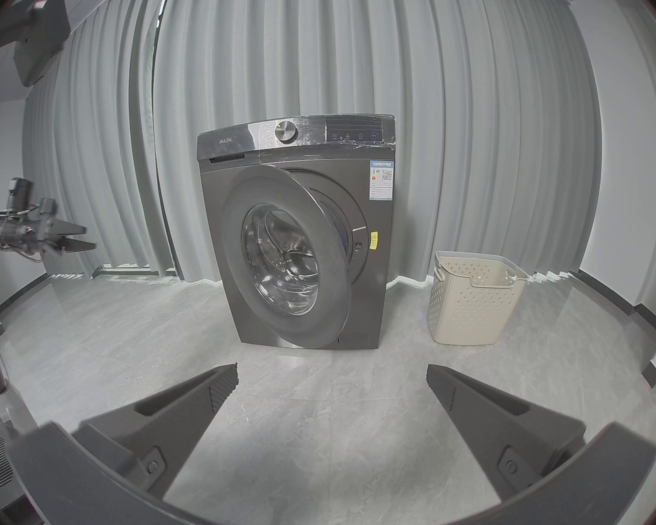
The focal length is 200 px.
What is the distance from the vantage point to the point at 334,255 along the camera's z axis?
14.18 inches

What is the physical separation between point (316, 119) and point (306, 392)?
0.85 meters

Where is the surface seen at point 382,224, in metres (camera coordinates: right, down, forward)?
(0.159, -0.113, 0.586)

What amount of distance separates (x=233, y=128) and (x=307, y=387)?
869 mm

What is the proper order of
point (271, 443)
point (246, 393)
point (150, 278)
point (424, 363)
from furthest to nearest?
point (150, 278)
point (424, 363)
point (246, 393)
point (271, 443)

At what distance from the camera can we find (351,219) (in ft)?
1.94

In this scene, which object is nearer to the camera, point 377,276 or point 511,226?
point 377,276

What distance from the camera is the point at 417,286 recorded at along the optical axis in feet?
4.15

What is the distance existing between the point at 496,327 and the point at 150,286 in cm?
224.7

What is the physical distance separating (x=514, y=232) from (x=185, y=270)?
2.36 metres

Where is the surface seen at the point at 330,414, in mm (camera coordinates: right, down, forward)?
(10, 484, 558)

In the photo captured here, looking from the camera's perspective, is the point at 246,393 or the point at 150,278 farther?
the point at 150,278

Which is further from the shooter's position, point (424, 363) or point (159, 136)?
point (159, 136)

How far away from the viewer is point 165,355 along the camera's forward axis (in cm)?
73.8

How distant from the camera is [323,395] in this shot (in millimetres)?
624

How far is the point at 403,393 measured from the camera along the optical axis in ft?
2.00

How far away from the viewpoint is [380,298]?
0.69 metres

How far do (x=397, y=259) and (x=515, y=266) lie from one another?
26.87 inches

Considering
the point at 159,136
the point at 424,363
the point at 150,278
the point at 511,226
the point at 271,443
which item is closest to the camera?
the point at 271,443

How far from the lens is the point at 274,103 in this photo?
2.923ft

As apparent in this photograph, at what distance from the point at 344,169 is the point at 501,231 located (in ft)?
4.18

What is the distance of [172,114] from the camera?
895mm

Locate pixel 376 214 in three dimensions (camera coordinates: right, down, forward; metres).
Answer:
(0.139, -0.139, 0.576)
